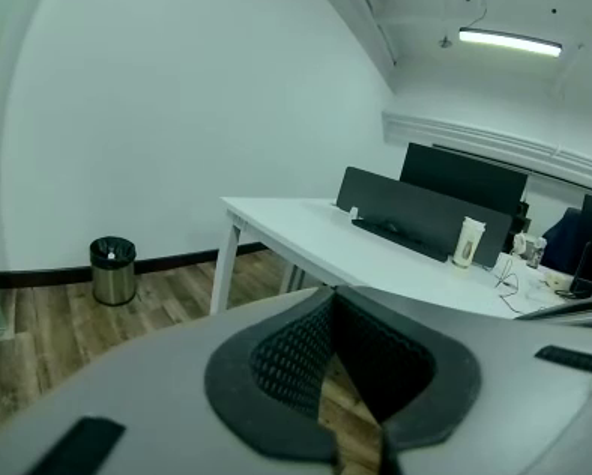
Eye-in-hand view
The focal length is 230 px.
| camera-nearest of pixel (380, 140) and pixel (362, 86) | Pixel (362, 86) |
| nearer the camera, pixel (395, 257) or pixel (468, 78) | Pixel (395, 257) |
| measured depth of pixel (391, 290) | 1.7 feet |
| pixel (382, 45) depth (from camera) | 8.3 feet |
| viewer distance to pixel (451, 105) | 8.6 feet |
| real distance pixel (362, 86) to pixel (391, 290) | 9.1 feet |
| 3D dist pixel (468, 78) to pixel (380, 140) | 6.0 feet |
